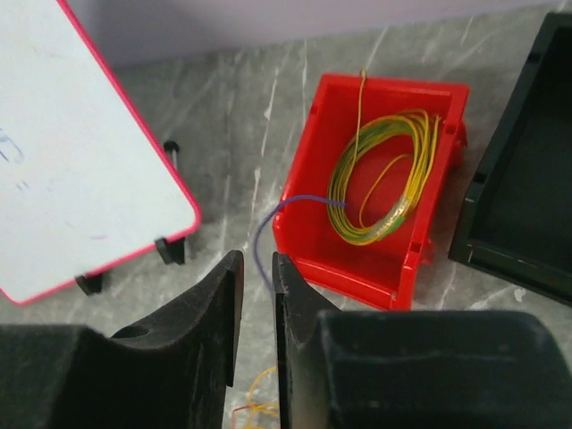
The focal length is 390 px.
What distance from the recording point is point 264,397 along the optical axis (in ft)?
1.268

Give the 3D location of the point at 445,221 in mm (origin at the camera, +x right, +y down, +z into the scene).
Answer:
(140, 6, 345)

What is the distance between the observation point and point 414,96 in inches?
11.77

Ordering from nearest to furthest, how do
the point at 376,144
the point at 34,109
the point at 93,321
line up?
the point at 376,144, the point at 34,109, the point at 93,321

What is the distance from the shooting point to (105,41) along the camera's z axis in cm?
53.4

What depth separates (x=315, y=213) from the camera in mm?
371

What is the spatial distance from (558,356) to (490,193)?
0.299 meters

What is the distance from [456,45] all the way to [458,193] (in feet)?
0.473

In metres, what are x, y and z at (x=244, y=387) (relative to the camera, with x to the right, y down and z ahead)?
(-0.043, 0.178, 0.399)

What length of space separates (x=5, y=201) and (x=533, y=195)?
1.900 ft

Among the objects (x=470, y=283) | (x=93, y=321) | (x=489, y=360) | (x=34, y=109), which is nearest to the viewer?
(x=489, y=360)

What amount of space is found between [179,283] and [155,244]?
0.063 metres

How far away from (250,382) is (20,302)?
418 mm

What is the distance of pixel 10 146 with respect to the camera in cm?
43.1

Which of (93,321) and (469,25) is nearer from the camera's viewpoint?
(469,25)

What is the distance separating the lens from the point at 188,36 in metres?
0.487

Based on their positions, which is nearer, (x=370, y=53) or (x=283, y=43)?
(x=370, y=53)

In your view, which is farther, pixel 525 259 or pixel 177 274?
pixel 177 274

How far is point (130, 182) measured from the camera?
0.405 meters

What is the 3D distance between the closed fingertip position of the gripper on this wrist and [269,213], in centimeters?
27.7

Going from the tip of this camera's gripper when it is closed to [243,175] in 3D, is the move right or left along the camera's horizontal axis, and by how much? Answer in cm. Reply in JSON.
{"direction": "left", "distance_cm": 3.9}

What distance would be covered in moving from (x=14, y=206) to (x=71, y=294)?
0.478ft

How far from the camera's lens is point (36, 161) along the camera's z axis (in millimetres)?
430

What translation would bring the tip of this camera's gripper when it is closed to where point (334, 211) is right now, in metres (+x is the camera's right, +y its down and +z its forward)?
(0.056, -0.021, 0.218)

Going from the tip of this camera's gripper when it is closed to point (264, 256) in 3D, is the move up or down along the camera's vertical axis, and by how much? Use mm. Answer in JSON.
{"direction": "down", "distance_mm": 28}

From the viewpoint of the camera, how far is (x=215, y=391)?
0.086 metres

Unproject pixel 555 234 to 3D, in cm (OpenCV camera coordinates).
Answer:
(20.9, 1.6, 30.6)
